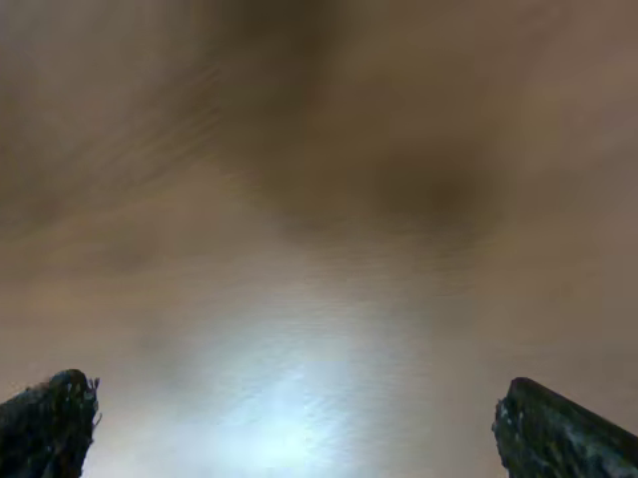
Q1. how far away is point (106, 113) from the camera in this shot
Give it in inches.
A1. 10.9 inches

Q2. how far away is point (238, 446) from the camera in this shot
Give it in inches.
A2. 9.8 inches

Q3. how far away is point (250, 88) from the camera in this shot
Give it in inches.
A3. 8.1 inches

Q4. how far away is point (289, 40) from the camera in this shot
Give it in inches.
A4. 7.5 inches

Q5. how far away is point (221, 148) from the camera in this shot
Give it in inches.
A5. 8.8 inches

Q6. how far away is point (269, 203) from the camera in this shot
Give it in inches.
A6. 8.2 inches

